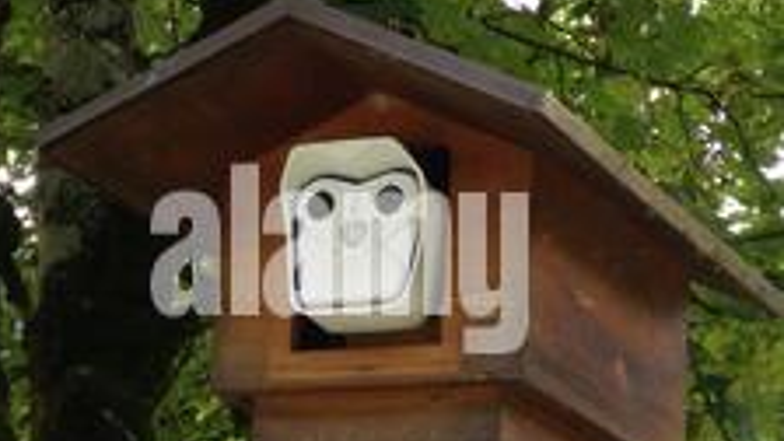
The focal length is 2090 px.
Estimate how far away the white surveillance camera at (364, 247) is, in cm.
272.7
